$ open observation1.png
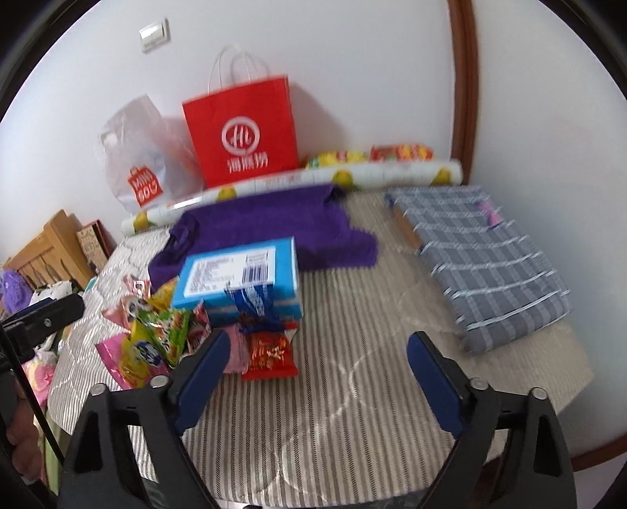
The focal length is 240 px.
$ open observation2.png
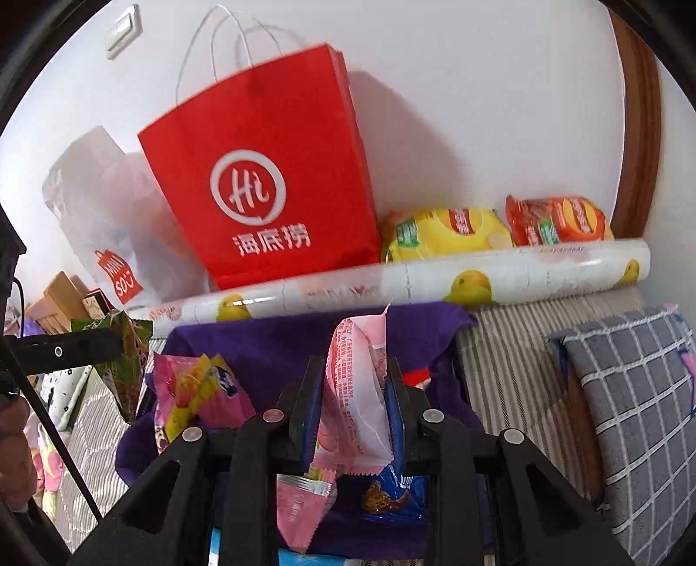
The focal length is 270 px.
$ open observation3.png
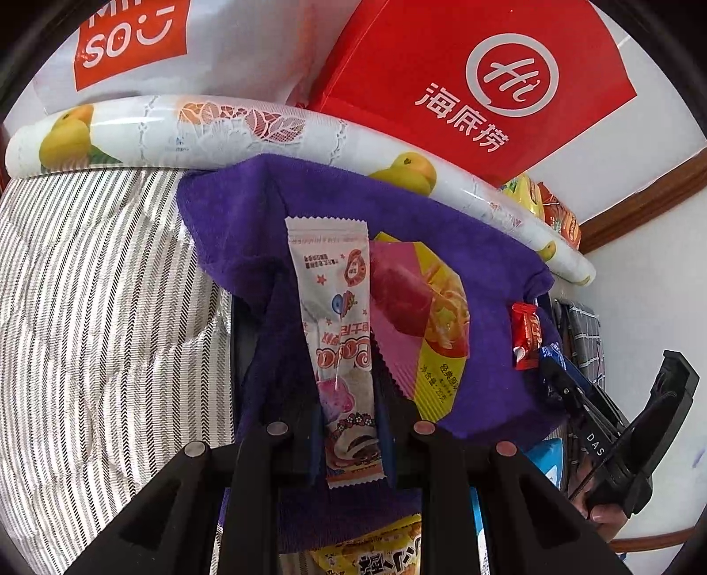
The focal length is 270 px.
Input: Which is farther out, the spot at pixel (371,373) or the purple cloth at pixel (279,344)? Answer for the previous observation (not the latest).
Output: The purple cloth at pixel (279,344)
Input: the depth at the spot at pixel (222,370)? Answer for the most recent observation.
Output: About 131 millimeters
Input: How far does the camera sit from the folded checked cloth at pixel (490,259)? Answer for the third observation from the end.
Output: About 294 millimeters
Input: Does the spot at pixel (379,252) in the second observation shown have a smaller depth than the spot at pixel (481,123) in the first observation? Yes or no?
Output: Yes
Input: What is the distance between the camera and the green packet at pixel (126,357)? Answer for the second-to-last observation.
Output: About 106 millimeters
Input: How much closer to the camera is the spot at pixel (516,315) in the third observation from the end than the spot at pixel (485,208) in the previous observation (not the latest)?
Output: 100 millimeters
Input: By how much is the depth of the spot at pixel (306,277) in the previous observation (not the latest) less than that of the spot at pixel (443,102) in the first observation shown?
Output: 229 millimeters
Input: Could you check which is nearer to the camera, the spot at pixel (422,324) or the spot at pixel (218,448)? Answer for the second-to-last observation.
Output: The spot at pixel (218,448)
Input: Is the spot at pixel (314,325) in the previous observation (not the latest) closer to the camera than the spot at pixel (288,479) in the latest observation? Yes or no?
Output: No
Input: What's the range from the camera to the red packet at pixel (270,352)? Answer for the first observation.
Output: About 225 millimeters
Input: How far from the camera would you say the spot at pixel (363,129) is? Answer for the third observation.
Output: About 152 millimeters
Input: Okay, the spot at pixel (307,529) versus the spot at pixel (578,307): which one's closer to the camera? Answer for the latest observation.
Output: The spot at pixel (307,529)
